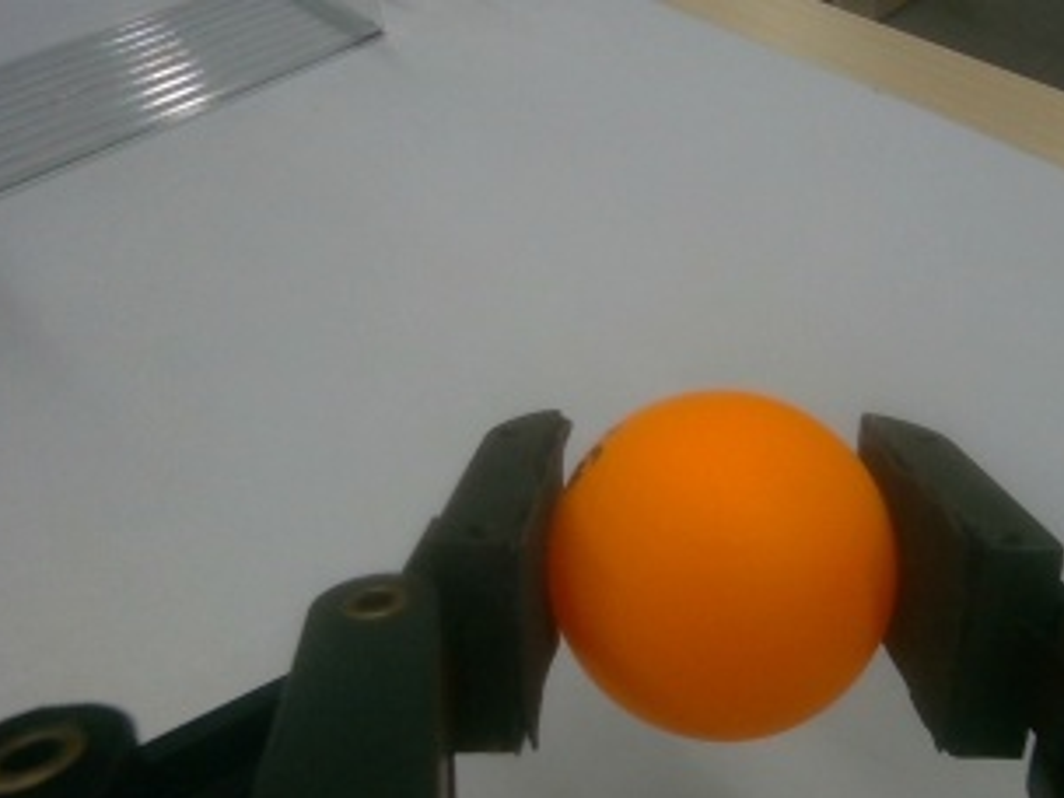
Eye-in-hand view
What's the orange ball's width? Report lengths in centimetres. Answer in JSON. Answer: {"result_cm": 3.6}
What's the distance to the orange ball from the camera position? Report lengths in centimetres. Answer in JSON. Answer: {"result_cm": 7.3}
